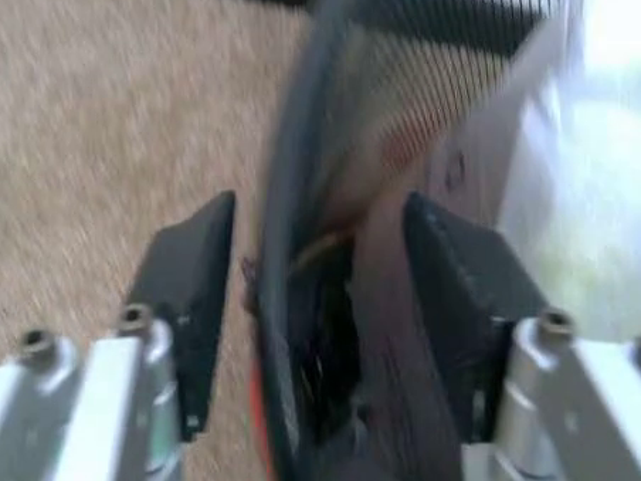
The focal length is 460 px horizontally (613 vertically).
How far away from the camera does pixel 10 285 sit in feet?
1.02

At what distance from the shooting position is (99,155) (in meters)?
0.35

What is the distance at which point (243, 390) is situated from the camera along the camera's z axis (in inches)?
13.44

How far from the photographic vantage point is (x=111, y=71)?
1.189ft

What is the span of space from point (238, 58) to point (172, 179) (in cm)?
10.2

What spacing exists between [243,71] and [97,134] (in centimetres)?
12.7

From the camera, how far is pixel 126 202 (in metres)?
0.34

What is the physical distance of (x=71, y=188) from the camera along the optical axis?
33.5 cm

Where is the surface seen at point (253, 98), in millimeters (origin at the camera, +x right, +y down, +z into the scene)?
(-58, -92, 393)

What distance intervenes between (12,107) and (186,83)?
13.4 cm

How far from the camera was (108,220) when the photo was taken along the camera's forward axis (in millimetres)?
338

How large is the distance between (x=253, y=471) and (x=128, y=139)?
0.21 meters

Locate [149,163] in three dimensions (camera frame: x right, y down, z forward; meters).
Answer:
(-0.136, -0.046, 0.356)

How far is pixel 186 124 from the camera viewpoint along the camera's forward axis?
37.1 centimetres

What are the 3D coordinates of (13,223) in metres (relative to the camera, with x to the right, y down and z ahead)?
(-0.224, -0.009, 0.319)

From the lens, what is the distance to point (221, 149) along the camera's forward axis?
1.231 ft

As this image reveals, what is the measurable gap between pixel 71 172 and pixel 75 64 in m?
0.07
